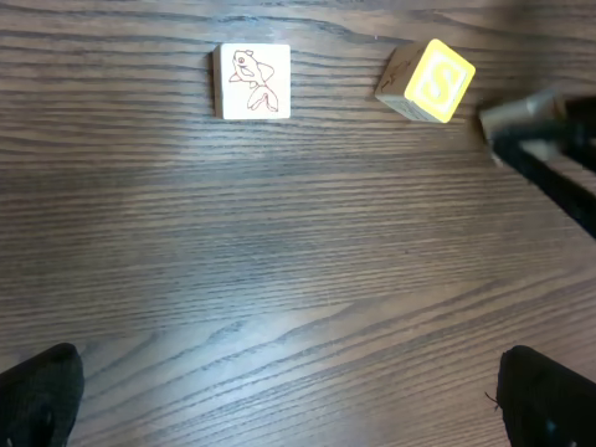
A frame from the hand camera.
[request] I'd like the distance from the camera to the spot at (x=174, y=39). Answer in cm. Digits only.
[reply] 18.0
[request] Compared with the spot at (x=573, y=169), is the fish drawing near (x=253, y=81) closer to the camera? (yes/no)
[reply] yes
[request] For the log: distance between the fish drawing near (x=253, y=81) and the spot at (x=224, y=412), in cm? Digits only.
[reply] 19.4
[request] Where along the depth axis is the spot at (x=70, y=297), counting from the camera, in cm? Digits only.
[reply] 19.8
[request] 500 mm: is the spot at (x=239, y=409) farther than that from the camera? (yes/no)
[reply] no
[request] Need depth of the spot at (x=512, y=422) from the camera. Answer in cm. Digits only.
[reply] 9.0
